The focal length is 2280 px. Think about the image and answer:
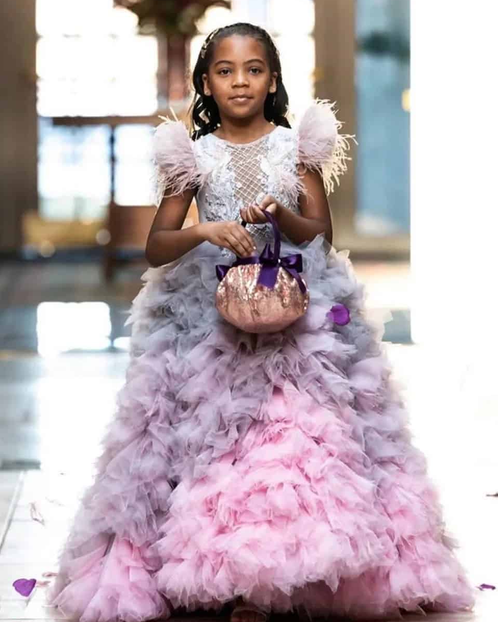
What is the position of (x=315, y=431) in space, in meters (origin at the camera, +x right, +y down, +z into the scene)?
(0.12, 0.21, 4.04)

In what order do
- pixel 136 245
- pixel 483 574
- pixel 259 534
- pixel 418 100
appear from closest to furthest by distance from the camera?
pixel 259 534, pixel 483 574, pixel 418 100, pixel 136 245

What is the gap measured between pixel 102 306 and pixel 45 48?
167 inches

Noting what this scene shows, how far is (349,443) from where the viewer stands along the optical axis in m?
4.07

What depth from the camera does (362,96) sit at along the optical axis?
52.9ft

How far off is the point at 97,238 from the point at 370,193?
6.44 feet

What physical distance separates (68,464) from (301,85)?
9.87 m

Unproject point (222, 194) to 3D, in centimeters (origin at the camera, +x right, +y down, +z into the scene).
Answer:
(-5, -22, 436)

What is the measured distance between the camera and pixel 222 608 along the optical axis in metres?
4.22

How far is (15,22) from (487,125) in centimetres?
859

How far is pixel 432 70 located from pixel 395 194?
8114 millimetres

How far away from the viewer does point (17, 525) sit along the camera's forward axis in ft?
17.5

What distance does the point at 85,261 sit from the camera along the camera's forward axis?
15.8 meters

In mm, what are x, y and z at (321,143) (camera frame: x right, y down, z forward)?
(139, -319, 4353)

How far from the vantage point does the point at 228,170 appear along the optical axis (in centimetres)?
435

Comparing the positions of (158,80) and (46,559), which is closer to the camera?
(46,559)

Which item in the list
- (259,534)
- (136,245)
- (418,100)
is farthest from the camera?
(136,245)

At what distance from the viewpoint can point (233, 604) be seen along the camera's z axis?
421 cm

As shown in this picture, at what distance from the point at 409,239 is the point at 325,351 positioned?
1192 centimetres

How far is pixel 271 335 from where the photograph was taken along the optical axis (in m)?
4.19

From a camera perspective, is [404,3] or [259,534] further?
[404,3]

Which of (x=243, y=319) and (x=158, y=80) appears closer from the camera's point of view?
(x=243, y=319)

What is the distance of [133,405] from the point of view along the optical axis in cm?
421
